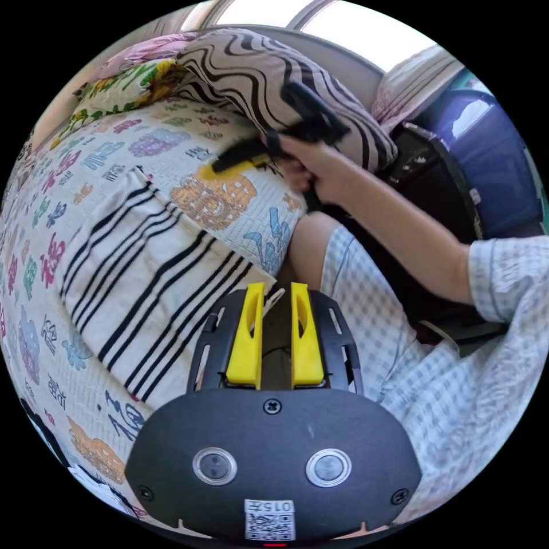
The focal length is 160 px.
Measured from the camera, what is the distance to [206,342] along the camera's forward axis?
0.074 meters

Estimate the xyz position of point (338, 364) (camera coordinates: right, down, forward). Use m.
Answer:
(0.029, 0.041, 0.063)

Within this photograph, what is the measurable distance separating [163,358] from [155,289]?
0.122 metres

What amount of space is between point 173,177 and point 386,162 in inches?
23.57

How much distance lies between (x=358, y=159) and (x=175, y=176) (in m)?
0.499

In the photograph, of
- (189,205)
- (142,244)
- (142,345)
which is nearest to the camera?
(142,345)

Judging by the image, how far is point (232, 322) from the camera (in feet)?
0.281

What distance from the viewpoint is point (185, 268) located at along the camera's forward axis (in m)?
0.269

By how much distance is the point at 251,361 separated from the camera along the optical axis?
6.6 centimetres

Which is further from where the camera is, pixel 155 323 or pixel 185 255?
pixel 185 255

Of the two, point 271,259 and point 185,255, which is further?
point 271,259

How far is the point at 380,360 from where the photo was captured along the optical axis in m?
0.202

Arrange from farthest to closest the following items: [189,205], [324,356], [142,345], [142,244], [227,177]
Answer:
[227,177], [189,205], [142,244], [142,345], [324,356]

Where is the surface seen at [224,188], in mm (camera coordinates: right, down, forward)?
(-127, -220, 365)

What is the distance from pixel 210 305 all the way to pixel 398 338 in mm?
337

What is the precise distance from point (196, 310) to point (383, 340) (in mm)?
325

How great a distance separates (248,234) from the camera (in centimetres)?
34.6

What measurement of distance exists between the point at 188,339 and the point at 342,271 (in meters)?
0.307

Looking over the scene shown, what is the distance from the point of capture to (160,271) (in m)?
0.251

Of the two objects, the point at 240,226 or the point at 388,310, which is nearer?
the point at 388,310

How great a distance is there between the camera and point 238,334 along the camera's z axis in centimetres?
7.9

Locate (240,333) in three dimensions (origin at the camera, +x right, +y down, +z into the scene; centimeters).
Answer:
(-1.8, 3.1, 8.0)

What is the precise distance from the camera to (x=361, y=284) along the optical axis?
0.270m
